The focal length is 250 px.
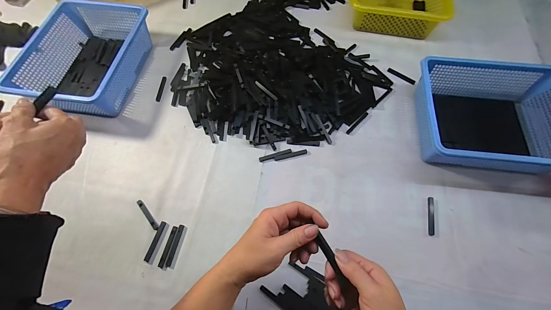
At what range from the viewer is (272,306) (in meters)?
0.444

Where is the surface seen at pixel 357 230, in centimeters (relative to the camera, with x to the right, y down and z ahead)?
(16.3, 15.1, 49.8)

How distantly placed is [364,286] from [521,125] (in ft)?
2.077

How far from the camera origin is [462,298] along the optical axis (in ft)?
1.424

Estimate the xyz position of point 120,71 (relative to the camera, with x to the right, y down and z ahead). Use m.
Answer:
(-0.373, -0.201, 0.600)

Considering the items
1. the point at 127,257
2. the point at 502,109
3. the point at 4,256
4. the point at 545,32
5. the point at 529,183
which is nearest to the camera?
the point at 4,256

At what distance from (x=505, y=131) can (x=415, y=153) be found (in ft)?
0.769

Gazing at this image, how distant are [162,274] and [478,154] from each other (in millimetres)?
632

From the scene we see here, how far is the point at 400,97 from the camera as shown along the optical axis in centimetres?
63.5

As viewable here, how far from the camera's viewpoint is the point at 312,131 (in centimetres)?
56.4

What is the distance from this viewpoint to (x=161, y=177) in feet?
1.827

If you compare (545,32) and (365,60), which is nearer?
(365,60)

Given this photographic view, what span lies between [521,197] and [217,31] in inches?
33.51

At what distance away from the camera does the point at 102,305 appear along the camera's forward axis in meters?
0.436

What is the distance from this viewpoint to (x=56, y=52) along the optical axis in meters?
0.673

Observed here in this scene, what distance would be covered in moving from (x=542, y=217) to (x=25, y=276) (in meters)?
0.816

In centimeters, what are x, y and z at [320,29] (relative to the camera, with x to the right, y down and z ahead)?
(13.4, -37.8, 74.8)

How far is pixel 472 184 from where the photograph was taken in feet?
1.800

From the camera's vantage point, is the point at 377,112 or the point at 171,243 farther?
the point at 377,112

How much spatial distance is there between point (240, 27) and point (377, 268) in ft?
2.354

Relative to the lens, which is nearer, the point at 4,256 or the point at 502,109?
the point at 4,256

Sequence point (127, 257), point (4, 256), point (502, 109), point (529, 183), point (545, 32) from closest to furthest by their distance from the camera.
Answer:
point (4, 256)
point (127, 257)
point (529, 183)
point (502, 109)
point (545, 32)

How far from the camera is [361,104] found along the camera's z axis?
0.619 m
